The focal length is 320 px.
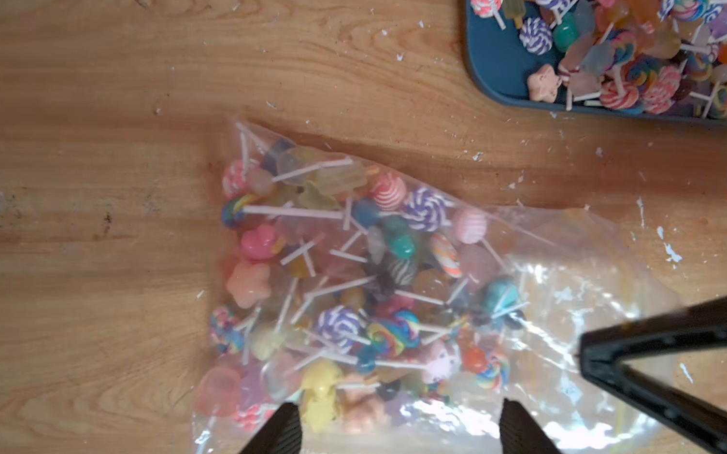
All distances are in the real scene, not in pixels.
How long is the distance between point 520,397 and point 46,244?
0.936 ft

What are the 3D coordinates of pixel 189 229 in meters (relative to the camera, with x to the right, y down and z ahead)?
(-0.098, 0.002, 0.198)

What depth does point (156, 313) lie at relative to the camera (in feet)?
0.64

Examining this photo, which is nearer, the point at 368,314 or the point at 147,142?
the point at 368,314

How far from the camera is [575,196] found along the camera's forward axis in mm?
226

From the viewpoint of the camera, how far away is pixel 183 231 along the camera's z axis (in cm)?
19.8

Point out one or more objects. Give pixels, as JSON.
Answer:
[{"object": "clear ziploc bag", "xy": [555, 315]}]

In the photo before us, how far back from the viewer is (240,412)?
0.18m

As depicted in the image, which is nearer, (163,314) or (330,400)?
(330,400)

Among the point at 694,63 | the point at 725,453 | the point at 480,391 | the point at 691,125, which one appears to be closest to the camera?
the point at 725,453

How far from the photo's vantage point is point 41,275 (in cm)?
18.9

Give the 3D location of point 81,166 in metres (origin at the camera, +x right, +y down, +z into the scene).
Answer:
(-0.151, -0.030, 0.194)

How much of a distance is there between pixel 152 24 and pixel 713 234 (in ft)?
1.41

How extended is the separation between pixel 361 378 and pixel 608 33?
0.26 metres

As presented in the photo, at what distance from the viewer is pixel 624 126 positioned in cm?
23.4

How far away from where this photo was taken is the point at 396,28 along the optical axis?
22.0 cm

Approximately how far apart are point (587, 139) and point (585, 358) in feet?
0.54

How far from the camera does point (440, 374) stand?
0.18 m
